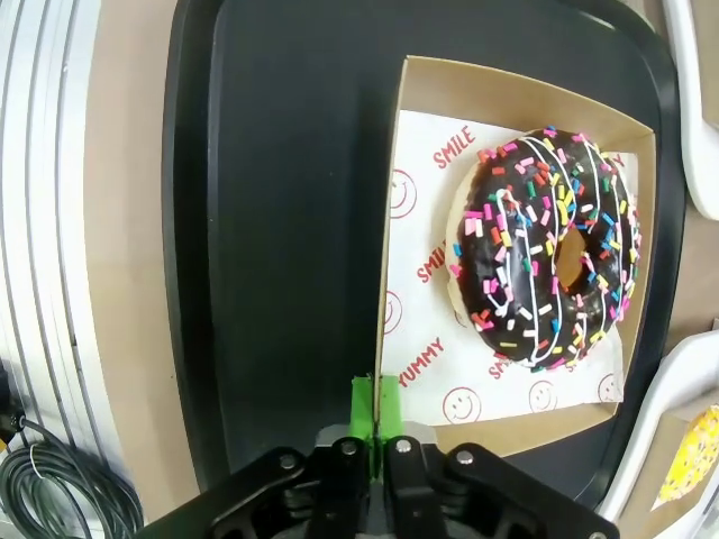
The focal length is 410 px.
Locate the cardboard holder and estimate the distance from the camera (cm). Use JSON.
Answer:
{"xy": [494, 89], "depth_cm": 12.2}

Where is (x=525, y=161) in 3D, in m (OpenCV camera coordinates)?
(0.056, -0.040, 0.122)

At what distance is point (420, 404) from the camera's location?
0.501 ft

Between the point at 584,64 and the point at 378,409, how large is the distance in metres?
0.157

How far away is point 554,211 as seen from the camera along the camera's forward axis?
4.89 inches

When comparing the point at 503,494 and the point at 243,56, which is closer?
the point at 503,494

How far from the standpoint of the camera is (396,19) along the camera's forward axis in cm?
12.7

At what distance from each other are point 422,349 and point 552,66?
0.124 metres

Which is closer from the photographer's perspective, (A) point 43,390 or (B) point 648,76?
(B) point 648,76

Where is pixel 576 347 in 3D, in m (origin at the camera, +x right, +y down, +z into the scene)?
(0.083, 0.024, 0.136)

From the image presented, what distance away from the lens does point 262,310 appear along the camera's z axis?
0.483 ft

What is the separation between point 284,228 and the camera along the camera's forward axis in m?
0.141

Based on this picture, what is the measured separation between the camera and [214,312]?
145mm

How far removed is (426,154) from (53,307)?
26.4 centimetres

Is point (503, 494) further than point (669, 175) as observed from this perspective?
No

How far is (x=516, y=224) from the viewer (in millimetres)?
122

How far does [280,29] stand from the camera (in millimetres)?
124

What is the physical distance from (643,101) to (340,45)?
0.137 m
